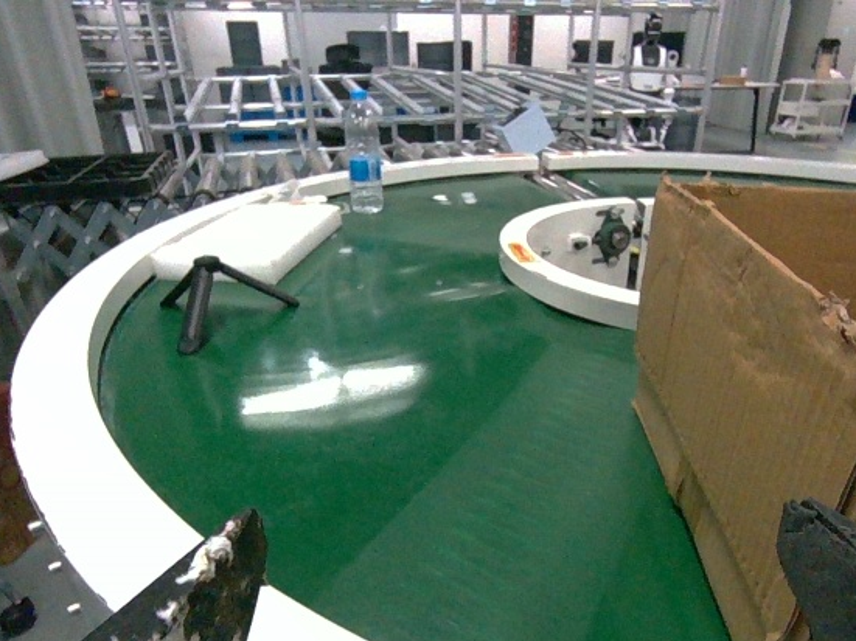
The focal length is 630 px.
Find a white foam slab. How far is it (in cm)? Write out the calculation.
Pixel: (263, 239)
Endpoints: (167, 243), (320, 243)
Apparent span = 320 - 167 = 153 px
True span ≈ 22.4 cm
Depth = focal length * true span / apparent span = 630 * 22.4 / 153 = 92.2 cm
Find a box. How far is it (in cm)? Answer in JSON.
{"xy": [777, 399], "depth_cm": 28.2}
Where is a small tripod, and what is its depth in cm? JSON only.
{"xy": [198, 280], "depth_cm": 70.6}
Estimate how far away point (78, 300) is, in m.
0.71
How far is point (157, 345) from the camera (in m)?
0.69
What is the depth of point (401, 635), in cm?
35.6
